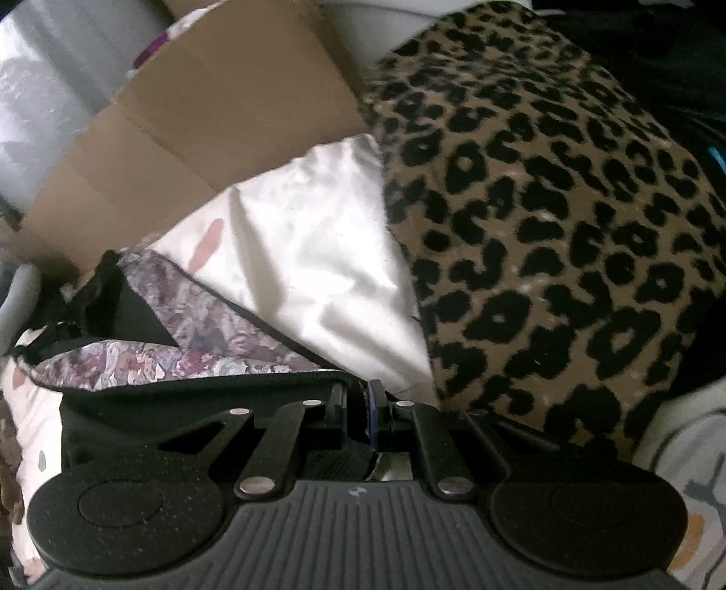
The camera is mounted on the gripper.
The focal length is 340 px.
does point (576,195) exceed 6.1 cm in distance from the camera yes
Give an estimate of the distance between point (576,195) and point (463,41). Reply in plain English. Going straight from point (576,195) to point (463,41) covers 20.4 cm.
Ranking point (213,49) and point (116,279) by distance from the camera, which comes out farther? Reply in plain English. From the camera's viewpoint, the farther of point (213,49) and point (116,279) is point (116,279).
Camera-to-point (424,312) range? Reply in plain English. The depth of point (424,312) is 16.2 cm.
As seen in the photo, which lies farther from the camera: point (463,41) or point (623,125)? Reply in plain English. Comparing how far point (463,41) and point (623,125) are from the camera, the farther is point (463,41).
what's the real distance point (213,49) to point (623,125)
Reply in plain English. Point (213,49) and point (623,125) are 32.6 cm apart.
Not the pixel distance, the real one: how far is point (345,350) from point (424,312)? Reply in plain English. The Euclidean distance from point (345,350) to point (424,312) measures 5.8 cm.
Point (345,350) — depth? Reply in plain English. Seen from the camera, point (345,350) lies at a depth of 19.7 cm.
